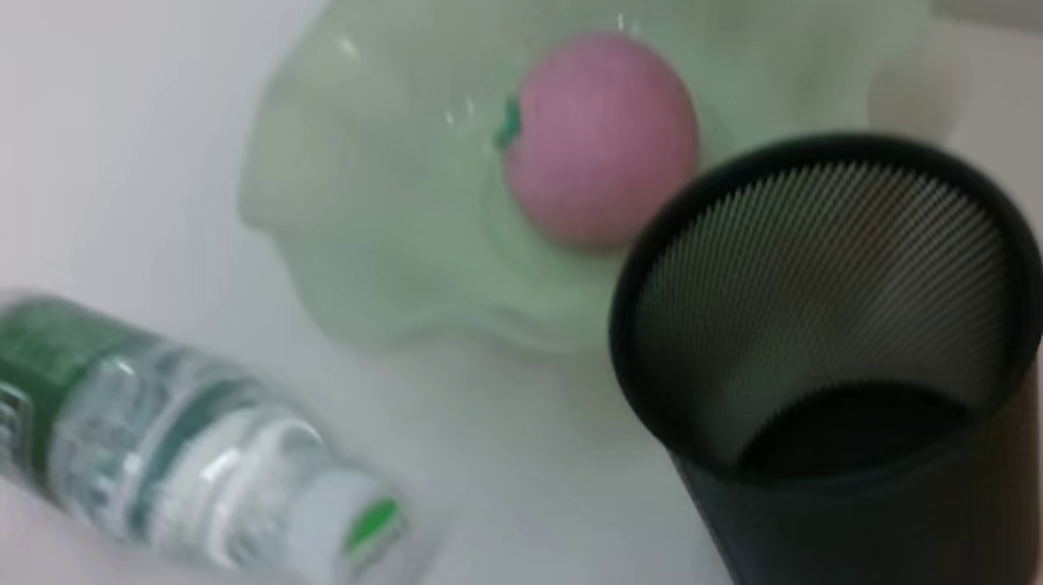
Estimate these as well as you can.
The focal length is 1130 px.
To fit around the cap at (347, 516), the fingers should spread 3 cm.
